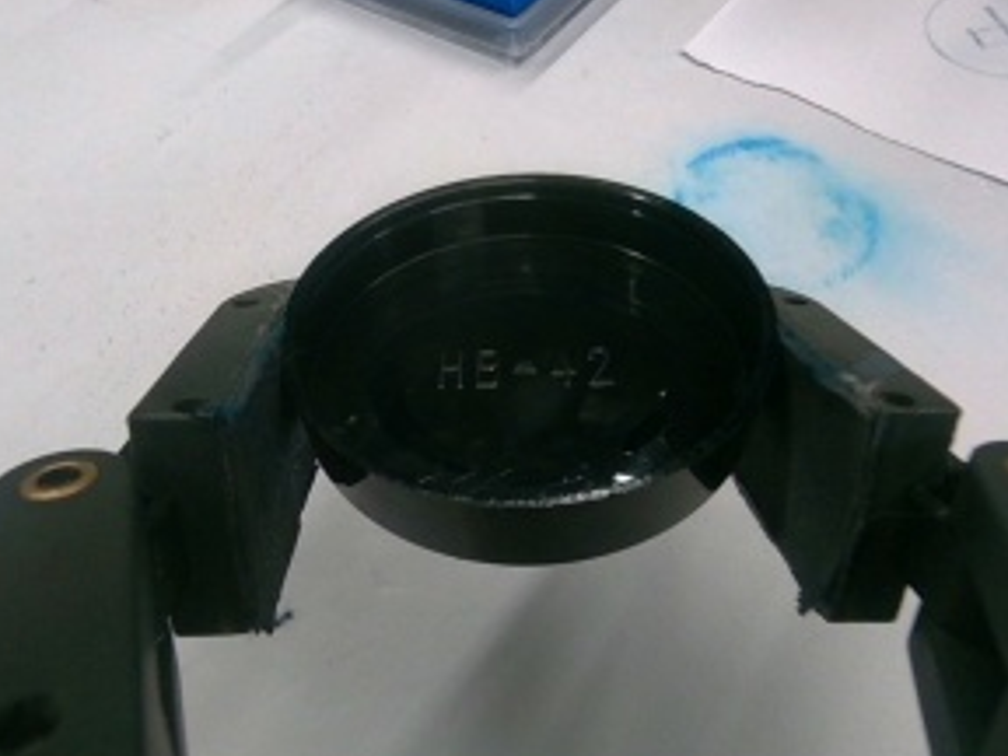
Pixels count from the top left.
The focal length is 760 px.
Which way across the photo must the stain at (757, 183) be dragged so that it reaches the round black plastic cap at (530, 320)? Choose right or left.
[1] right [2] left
2

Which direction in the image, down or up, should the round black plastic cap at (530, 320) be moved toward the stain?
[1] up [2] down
1

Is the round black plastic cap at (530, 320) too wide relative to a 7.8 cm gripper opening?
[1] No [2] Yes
1

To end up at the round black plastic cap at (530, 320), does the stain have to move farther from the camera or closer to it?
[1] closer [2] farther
1

